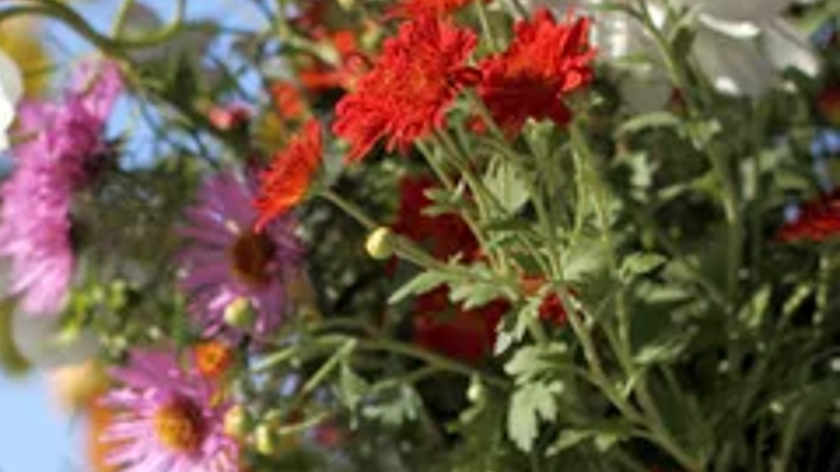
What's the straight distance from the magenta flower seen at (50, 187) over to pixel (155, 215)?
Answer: 2.5 centimeters
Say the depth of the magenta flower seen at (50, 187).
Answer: 94.8 centimeters
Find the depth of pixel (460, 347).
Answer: 93.1 centimeters
